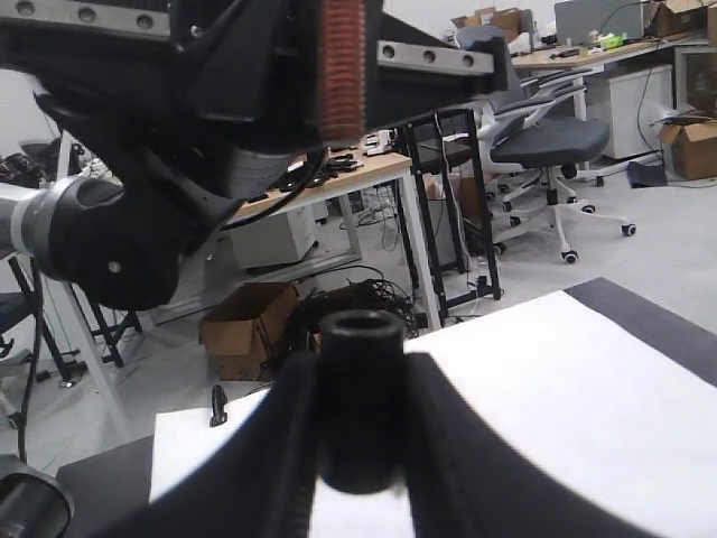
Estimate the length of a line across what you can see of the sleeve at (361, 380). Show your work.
Real size ≈ 3.5 cm
Edges: (361, 311), (361, 494)
Size in pixels = 494 − 311 = 183 px
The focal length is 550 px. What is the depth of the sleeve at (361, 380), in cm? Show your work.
Depth = focal length × real size ÷ size in pixels = 550 × 3.5 ÷ 183 = 10.5 cm
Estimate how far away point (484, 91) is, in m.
0.203
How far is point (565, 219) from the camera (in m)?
2.957
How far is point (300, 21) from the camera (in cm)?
15.1
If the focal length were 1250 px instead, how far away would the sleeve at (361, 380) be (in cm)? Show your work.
Depth = focal length × real size ÷ size in pixels = 1250 × 3.5 ÷ 183 = 23.9 cm
